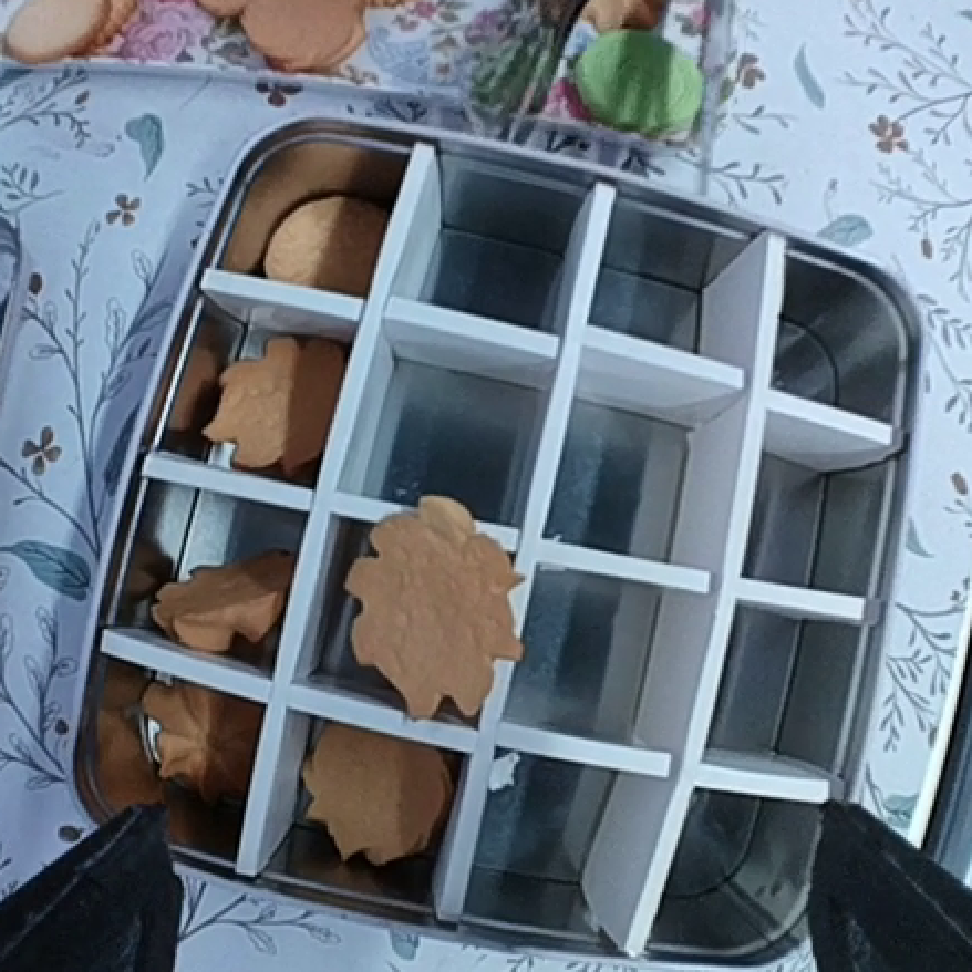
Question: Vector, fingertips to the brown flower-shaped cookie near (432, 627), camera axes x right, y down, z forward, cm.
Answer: (-1.2, -2.0, 5.9)

